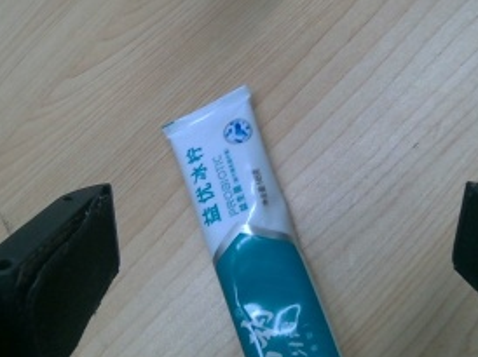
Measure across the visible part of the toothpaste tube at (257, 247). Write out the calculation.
True size ≈ 3.3 cm
Edges: (215, 262), (293, 236)
Size in the image = √((293 - 215)² + (262 - 236)²) = 82 px
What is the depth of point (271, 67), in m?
0.184
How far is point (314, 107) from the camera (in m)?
0.173
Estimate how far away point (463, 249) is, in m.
0.092
